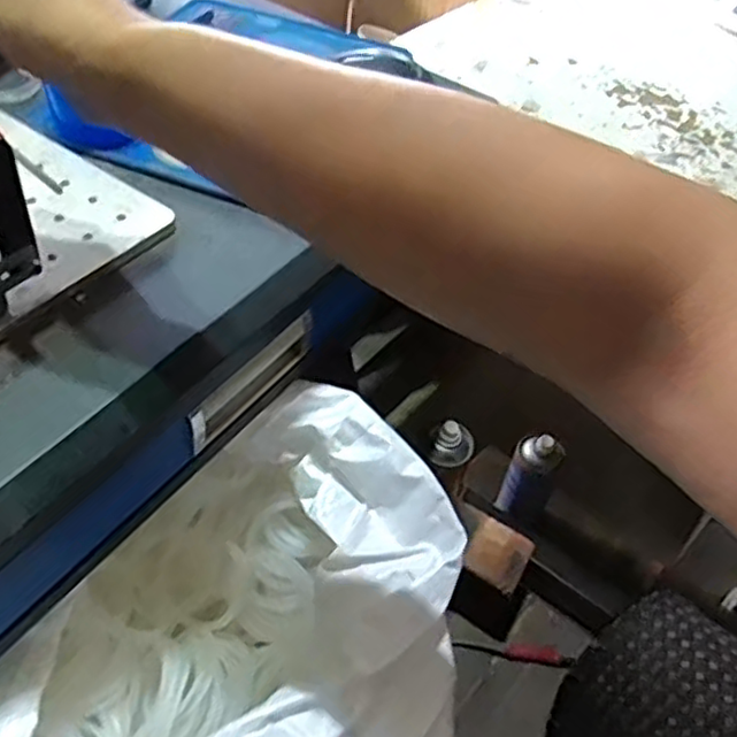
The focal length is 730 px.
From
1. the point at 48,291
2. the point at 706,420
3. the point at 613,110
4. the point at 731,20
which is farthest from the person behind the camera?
the point at 731,20

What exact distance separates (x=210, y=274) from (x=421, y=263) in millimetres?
195

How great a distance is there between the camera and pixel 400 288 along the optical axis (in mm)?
281

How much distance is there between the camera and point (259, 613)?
1.714 ft

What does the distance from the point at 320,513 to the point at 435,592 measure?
0.09m

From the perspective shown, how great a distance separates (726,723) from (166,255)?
0.44 metres

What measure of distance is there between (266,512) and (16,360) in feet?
0.75

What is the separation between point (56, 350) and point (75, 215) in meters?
0.10

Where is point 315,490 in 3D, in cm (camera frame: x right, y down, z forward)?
(-3.6, 8.2, 50.7)

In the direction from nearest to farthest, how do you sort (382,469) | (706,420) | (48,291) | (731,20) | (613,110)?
(706,420) → (48,291) → (382,469) → (613,110) → (731,20)

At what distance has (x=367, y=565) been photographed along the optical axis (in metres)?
0.47

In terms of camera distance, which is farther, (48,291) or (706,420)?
(48,291)

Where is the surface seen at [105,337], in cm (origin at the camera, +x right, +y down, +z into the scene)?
(-13.9, -1.7, 38.8)

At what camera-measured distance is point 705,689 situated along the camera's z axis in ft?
1.56

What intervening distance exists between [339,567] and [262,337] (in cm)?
15.7

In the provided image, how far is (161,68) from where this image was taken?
0.882ft

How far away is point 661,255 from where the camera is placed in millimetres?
224

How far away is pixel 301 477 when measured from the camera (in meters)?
0.51

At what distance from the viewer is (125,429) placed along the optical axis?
36.8 centimetres

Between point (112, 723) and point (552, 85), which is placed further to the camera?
point (552, 85)

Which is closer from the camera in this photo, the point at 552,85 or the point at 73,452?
the point at 73,452

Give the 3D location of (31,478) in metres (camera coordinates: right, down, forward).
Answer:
(-0.154, 0.049, 0.340)

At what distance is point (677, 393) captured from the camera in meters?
0.23
